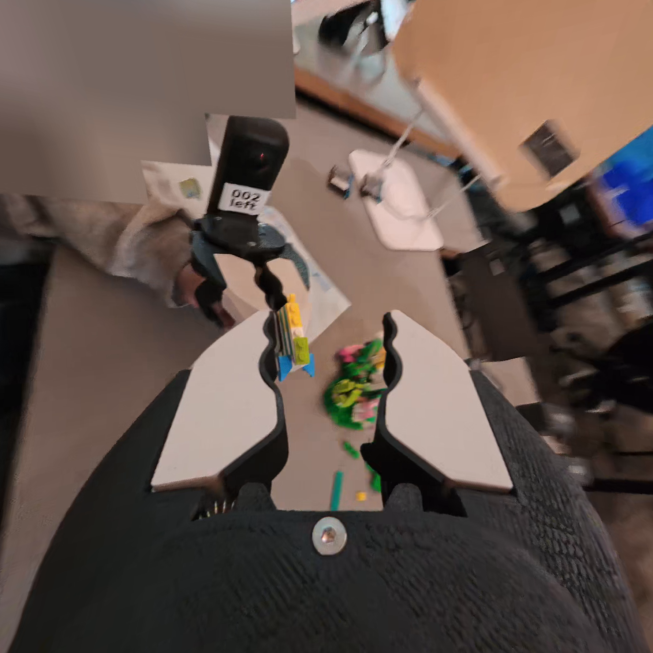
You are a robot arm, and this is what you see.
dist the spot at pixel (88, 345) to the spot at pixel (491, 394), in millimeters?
328 millimeters.

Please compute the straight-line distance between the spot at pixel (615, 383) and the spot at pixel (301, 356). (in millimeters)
1791 millimeters.

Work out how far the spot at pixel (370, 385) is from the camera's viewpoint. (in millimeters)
372 millimeters.

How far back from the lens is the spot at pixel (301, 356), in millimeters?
173 millimeters.

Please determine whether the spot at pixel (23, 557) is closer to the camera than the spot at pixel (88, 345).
Yes.

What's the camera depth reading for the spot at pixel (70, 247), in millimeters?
298 millimeters.

